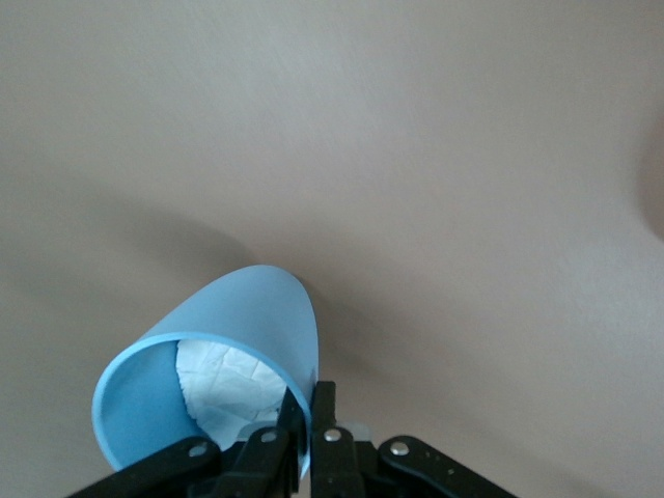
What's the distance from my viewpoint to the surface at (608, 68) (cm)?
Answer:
25.2 cm
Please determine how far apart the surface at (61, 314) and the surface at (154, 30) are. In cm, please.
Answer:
19.0 cm
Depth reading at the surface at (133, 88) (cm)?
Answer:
23.7 cm
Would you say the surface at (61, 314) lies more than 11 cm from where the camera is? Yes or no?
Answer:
yes
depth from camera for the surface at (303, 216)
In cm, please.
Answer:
26.0 cm
